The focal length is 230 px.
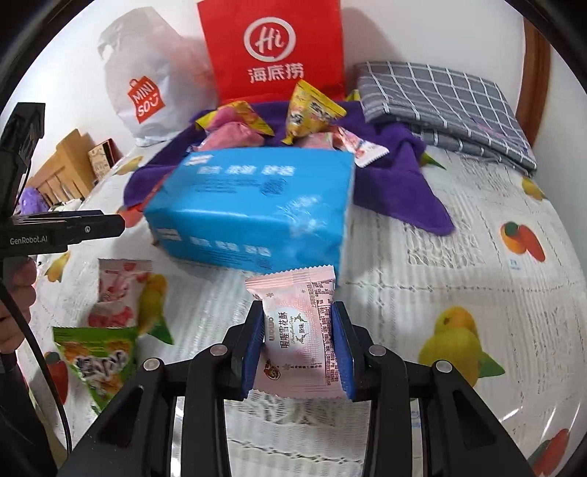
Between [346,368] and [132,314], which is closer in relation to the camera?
[346,368]

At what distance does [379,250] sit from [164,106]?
1.466 ft

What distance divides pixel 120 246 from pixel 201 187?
0.525 feet

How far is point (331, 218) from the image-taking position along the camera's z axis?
119 millimetres

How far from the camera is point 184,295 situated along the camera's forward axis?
6.38 inches

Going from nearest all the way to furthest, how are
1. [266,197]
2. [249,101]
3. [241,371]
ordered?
[241,371], [266,197], [249,101]

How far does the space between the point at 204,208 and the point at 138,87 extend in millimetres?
411

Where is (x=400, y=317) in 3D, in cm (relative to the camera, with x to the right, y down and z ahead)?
(6.8, 4.6, 13.6)

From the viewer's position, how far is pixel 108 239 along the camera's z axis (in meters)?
0.218

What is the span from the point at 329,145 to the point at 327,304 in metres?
0.191

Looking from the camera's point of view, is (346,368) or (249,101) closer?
(346,368)

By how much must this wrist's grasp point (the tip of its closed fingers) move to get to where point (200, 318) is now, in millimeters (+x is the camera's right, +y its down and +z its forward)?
(-72, 14, 20)

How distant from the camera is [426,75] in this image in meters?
0.287

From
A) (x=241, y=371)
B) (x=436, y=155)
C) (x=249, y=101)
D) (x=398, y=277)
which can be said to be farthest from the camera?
(x=249, y=101)

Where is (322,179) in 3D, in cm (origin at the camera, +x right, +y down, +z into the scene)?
(1.5, -4.3, 13.5)

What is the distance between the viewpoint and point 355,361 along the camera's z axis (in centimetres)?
7.0

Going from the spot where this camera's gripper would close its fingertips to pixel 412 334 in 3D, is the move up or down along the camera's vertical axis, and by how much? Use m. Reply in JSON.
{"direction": "down", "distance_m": 0.019}

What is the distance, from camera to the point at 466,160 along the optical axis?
9.70 inches

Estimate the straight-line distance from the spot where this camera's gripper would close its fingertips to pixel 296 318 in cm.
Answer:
2.6

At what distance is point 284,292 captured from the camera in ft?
0.367

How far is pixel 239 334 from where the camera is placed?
86mm

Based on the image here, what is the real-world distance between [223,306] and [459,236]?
0.691 ft

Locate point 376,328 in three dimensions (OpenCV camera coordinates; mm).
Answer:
(51, 51, 134)

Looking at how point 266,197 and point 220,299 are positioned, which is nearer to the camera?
point 266,197

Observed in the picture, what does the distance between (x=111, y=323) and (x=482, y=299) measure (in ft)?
0.957

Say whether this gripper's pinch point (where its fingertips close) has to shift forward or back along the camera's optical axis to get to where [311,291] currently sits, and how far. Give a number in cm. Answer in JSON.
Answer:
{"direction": "back", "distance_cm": 1.8}

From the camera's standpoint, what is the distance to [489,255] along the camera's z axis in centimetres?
15.3
